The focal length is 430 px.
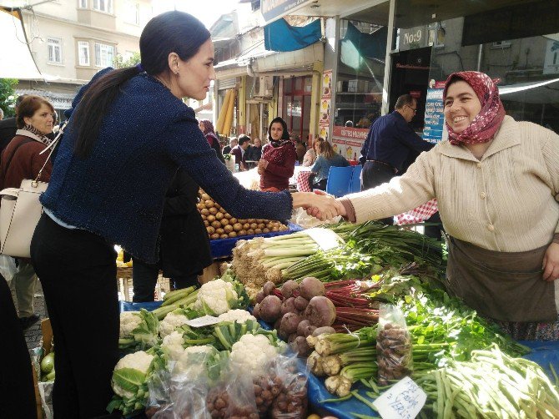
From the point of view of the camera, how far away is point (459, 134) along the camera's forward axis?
7.60ft

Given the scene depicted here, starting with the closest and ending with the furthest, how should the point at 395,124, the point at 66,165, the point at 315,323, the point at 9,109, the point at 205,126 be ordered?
the point at 66,165
the point at 315,323
the point at 395,124
the point at 205,126
the point at 9,109

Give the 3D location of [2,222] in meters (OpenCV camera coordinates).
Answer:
(-1.76, 0.08, 2.74)

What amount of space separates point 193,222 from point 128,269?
1214 millimetres

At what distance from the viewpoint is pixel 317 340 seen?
77.5 inches

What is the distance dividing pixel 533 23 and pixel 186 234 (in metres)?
4.71

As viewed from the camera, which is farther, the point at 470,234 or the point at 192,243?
the point at 192,243

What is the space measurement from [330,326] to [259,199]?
74 cm

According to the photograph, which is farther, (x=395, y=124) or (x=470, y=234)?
(x=395, y=124)

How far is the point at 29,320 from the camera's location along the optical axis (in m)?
4.46

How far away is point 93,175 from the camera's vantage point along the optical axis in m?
1.65

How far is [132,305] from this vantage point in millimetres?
2967

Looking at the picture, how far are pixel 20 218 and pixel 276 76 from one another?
489 inches

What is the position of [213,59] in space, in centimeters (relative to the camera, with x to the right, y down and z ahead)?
(-29, -67, 191)

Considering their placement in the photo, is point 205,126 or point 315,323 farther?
point 205,126

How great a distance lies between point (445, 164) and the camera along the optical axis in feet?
7.82

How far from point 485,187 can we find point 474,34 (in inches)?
176

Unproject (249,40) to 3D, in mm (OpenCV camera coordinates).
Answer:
(-1138, -6493, 16484)

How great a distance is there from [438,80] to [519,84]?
1.22m

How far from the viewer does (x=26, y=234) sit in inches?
105

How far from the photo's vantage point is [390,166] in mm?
5754

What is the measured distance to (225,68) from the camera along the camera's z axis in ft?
51.6

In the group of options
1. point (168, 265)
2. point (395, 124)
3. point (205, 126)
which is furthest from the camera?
point (205, 126)
